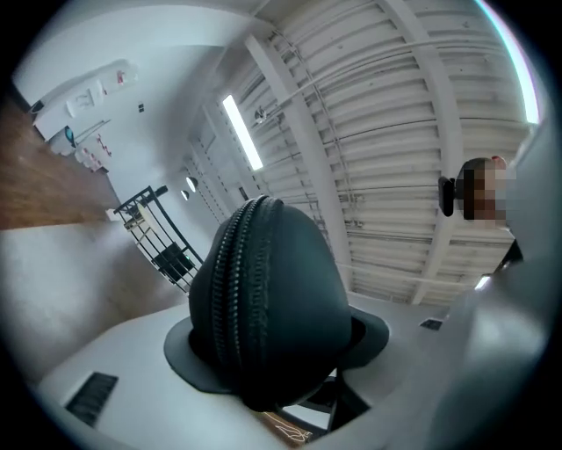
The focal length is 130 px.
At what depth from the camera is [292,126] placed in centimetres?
144.4

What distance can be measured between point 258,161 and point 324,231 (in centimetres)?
189.9

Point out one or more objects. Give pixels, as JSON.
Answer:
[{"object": "glasses case", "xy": [273, 281]}]

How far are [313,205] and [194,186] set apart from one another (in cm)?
354.1

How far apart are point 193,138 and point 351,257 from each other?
572.3 cm

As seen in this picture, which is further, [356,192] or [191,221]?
[191,221]

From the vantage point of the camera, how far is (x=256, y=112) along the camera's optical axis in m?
1.386

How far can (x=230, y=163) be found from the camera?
2908 millimetres

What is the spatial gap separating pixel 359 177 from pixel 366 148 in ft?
1.407

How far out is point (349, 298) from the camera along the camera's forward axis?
289.2cm

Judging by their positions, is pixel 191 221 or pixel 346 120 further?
pixel 191 221

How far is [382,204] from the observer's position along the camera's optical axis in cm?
162.5

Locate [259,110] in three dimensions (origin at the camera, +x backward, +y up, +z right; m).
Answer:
(-1.362, 1.372, -0.224)

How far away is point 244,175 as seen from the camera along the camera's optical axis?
9.988ft

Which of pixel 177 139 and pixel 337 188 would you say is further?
pixel 177 139

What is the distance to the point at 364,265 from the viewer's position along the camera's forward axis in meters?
2.501

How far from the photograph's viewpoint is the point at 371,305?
8.084ft

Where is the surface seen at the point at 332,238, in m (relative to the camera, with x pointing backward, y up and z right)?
(-2.231, -0.322, 0.970)
